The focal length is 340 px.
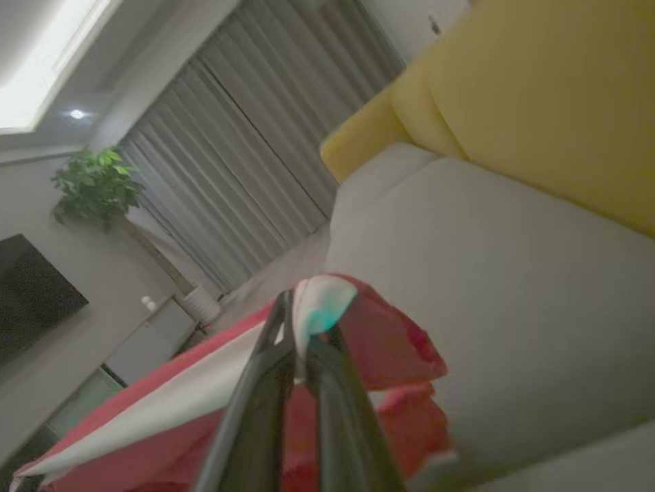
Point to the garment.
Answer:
(393,334)

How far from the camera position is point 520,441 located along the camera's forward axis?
1.149 ft

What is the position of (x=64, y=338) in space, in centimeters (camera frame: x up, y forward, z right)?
(-66.6, 221.7, -190.8)

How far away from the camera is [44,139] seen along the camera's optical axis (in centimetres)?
302.2

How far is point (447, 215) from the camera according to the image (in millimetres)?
788

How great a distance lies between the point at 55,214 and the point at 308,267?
2236mm

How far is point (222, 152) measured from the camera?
354.1 centimetres

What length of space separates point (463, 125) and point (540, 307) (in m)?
0.82

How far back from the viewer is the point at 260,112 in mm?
3403

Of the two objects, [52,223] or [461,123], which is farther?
[52,223]

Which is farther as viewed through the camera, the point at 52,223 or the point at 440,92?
the point at 52,223

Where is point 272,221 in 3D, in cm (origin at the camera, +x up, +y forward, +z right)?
(26.7, 374.8, -61.5)

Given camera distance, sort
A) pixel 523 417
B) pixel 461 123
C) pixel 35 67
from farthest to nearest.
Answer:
1. pixel 35 67
2. pixel 461 123
3. pixel 523 417

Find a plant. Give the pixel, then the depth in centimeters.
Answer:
(95, 185), 285.1 centimeters

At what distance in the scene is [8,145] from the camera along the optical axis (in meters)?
2.67

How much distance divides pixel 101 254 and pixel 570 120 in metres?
3.40

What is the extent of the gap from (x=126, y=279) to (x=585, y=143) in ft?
11.06

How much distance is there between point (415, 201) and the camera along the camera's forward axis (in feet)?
3.40

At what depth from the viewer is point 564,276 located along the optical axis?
43.5cm
